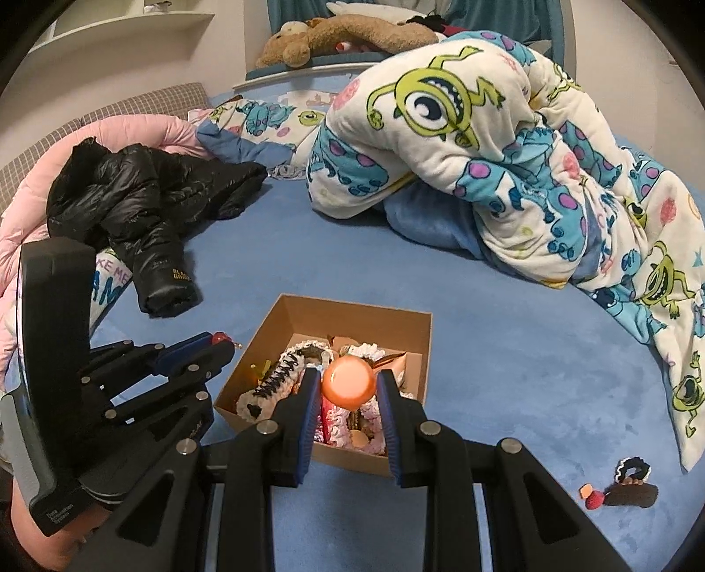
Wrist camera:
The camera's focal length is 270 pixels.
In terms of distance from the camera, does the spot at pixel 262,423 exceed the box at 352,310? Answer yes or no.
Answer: No.
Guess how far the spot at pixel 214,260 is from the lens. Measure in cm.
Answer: 57.3 cm.
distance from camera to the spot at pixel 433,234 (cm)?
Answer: 52.2 cm.
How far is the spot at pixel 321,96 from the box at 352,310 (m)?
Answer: 1.106 m.
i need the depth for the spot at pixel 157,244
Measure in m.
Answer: 0.453 m.
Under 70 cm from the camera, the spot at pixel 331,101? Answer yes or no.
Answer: No.
